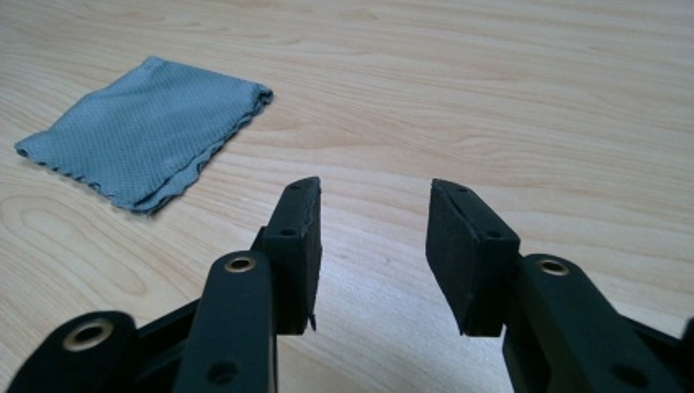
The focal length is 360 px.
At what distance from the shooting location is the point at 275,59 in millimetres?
288

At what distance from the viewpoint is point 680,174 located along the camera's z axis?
0.582 ft

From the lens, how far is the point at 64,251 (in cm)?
17.7

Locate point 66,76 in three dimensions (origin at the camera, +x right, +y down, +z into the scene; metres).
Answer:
(-0.239, -0.103, 0.302)

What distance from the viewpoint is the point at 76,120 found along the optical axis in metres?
0.24

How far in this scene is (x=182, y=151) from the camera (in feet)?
0.70

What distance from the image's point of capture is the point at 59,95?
0.921 feet

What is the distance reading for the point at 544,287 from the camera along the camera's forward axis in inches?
2.42

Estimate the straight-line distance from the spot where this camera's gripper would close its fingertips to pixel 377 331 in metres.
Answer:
0.05

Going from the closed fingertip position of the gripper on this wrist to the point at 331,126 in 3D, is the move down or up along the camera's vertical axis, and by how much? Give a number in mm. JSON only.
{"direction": "up", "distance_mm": 50}

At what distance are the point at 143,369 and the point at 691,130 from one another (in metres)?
0.27

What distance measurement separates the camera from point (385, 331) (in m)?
0.14

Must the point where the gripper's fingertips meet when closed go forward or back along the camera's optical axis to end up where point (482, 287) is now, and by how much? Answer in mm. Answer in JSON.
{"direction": "back", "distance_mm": 40}

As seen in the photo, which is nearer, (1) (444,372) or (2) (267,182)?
(1) (444,372)

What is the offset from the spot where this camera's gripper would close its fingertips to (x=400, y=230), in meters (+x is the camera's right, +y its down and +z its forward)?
(0.017, 0.009, 0.056)

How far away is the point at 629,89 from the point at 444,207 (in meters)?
0.22

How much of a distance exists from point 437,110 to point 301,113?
8.8 centimetres

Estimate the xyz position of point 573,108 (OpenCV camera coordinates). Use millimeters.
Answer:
(140, -54, 218)

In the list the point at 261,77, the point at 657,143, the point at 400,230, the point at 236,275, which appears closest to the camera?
the point at 236,275

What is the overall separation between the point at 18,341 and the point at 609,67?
0.36 metres

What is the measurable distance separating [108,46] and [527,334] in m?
0.41

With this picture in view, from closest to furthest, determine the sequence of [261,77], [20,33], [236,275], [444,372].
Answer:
[236,275]
[444,372]
[261,77]
[20,33]

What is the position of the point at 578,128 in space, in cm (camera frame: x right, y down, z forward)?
(13.5, -3.9, 20.5)

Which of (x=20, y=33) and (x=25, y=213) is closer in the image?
(x=25, y=213)

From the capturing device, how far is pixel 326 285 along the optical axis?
153 mm

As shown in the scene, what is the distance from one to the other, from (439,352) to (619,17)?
32.1cm
